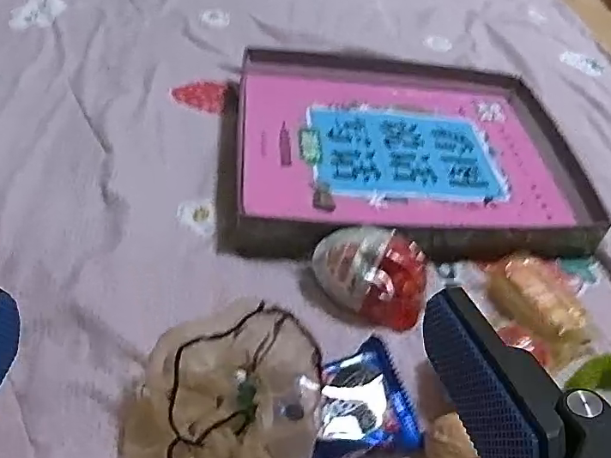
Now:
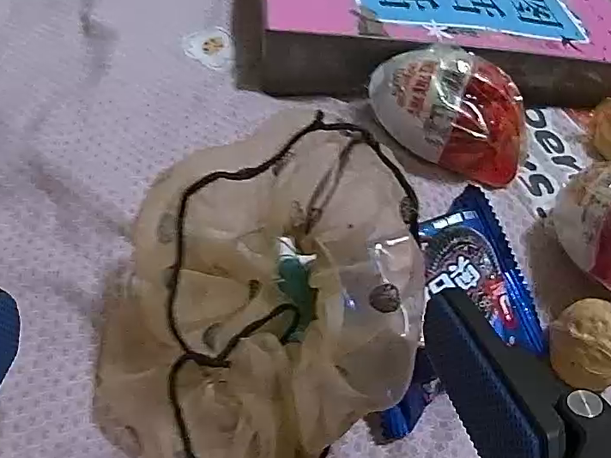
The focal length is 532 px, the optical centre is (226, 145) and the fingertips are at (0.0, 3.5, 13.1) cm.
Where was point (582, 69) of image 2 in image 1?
[493, 230]
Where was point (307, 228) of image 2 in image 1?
[253, 367]
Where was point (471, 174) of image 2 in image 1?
[382, 321]
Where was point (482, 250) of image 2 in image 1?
[377, 379]
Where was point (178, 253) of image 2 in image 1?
[175, 379]
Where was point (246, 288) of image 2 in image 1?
[215, 401]
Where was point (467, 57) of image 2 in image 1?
[386, 236]
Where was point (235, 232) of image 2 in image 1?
[209, 367]
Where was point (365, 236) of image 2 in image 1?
[290, 373]
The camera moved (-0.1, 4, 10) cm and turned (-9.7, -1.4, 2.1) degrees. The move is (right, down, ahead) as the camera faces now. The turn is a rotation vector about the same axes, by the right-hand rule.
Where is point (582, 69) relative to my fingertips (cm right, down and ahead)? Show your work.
Same point in image 1: (493, 230)
Lens distortion: too large to triangulate
Depth by eye ≈ 24.3 cm
Right of the camera ≈ 19.6 cm
Down from the camera ≈ -4.2 cm
Offset = (right, down, depth) − fingertips = (19.6, -4.2, 24.3) − (0.0, 3.5, 13.1) = (19.6, -7.7, 11.2) cm
If I closed now, would that point be between the fingertips? no
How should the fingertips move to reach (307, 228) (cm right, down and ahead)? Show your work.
Same point in image 1: (253, 367)
Lens distortion: too large to triangulate
Depth by eye ≈ 14.7 cm
Right of the camera = (x − centre x) × depth / focal length = (307 − 226) × 14.7 / 532 = 2.2 cm
Down from the camera = (y − centre y) × depth / focal length = (228 − 145) × 14.7 / 532 = 2.3 cm
Offset = (right, down, depth) − fingertips = (2.2, 2.3, 14.7) − (0.0, 3.5, 13.1) = (2.2, -1.2, 1.6) cm
If I closed now, would that point be between the fingertips? no
